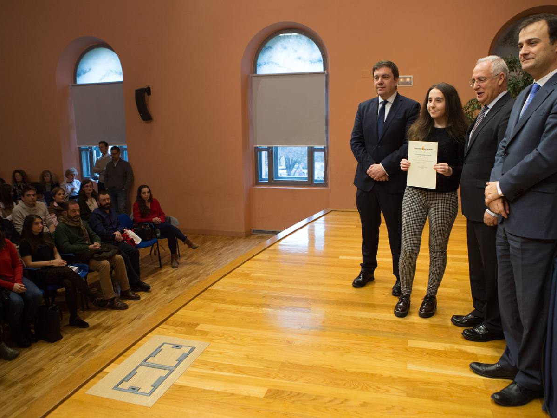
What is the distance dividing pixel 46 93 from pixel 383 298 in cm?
715

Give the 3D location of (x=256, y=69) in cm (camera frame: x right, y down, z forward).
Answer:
(-34, -213, 715)

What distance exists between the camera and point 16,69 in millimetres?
7861

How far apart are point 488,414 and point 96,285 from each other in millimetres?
4352

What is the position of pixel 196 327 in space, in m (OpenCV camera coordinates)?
(-0.45, 0.64, 2.54)

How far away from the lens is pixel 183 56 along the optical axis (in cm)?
701

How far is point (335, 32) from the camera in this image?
6309 mm

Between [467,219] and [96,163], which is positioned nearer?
[467,219]

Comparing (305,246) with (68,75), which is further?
(68,75)

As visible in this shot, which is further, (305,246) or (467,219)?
(305,246)

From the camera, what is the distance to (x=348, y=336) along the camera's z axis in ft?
7.86

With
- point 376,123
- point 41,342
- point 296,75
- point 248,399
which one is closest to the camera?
point 248,399

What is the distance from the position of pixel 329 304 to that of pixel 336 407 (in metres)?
1.01

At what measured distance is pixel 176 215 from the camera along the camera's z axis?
7577 millimetres

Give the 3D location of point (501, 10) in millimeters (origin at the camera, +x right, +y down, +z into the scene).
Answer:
(2741, -2428, 5716)

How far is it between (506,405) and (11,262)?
3518mm

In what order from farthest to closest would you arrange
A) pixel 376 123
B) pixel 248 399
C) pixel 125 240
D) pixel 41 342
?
1. pixel 125 240
2. pixel 41 342
3. pixel 376 123
4. pixel 248 399

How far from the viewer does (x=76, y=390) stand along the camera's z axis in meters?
1.96

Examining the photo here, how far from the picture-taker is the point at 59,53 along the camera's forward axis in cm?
760

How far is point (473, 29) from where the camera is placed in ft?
19.1

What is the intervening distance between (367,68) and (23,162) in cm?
602

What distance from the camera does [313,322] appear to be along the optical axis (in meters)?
2.57

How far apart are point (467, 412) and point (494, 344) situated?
602mm
